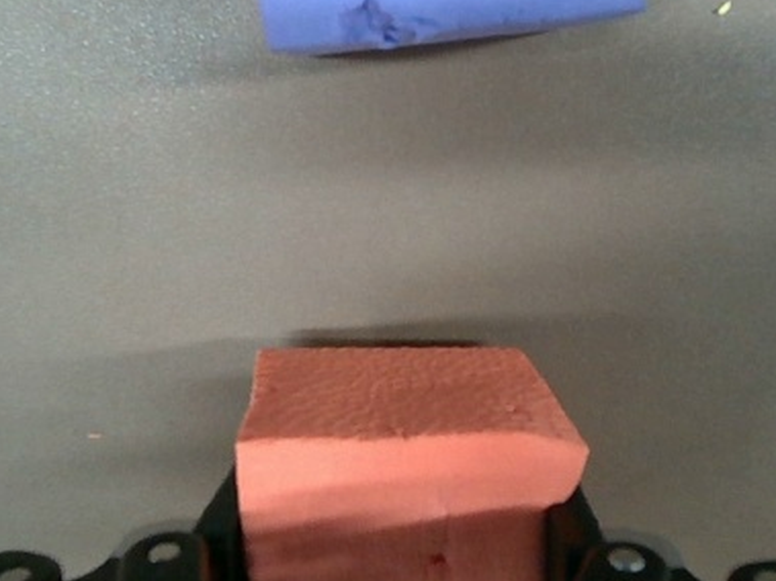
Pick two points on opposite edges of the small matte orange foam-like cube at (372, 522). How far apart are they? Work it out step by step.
Actual size ≈ 4.9 cm
Opposite edges: (242, 522), (543, 522)
Apparent size = 543 - 242 = 301 px
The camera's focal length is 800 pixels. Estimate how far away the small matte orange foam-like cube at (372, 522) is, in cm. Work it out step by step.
Depth = focal length * actual size / apparent size = 800 * 4.9 / 301 = 13.0 cm
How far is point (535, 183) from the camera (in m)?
0.192
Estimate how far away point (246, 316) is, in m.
0.192
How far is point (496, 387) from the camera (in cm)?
15.5
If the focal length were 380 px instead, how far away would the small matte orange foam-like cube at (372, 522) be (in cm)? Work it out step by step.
Depth = focal length * actual size / apparent size = 380 * 4.9 / 301 = 6.2 cm
